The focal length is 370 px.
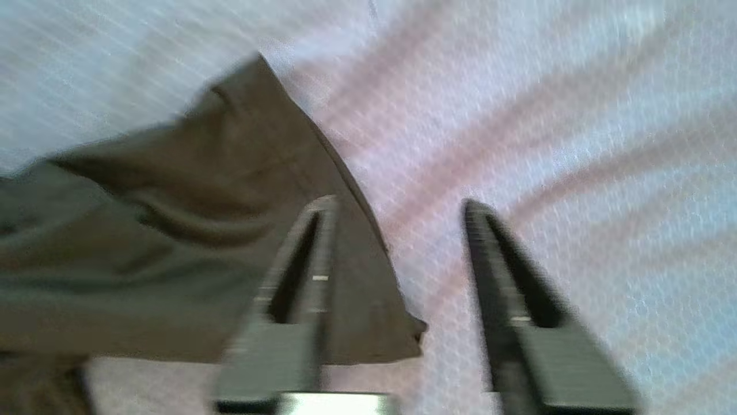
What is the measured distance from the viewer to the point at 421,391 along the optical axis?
0.690 feet

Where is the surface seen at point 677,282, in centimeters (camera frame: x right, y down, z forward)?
(18.5, 4.4, 22.1)

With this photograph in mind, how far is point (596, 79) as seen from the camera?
220 mm

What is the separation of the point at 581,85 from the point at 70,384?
13.15 inches

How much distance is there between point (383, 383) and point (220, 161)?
0.153m

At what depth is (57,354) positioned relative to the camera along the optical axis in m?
0.186

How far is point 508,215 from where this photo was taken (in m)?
0.213

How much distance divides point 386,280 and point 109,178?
15.2 centimetres

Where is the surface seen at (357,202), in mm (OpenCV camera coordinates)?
(-8, -4, 211)

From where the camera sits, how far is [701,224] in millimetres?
224

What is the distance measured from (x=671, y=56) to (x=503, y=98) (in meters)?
0.114

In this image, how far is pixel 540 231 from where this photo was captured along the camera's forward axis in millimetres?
214

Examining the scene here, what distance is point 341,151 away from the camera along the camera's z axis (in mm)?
209

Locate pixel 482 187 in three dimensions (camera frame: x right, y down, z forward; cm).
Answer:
(6.3, -1.3, 21.0)

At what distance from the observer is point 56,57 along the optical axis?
7.52 inches

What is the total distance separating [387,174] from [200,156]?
0.101m

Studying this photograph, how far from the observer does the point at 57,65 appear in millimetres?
192

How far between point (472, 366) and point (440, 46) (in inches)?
7.16
